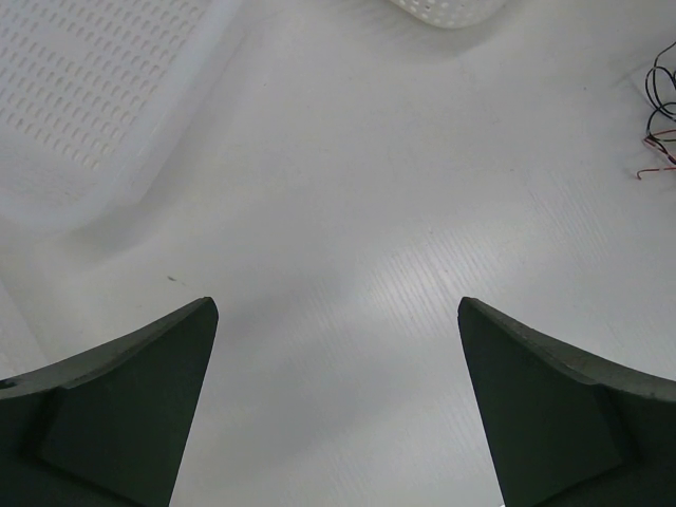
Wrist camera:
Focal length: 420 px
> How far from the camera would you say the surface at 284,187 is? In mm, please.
346 millimetres or so.
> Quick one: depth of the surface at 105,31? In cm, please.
Looks like 36.8 centimetres.
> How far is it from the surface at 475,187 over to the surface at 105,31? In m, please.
Roughly 0.354 metres in a straight line.
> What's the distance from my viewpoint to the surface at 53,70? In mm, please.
The surface at 53,70 sits about 365 millimetres away.
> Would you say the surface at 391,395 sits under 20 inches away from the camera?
Yes.
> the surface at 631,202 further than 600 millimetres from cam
No.
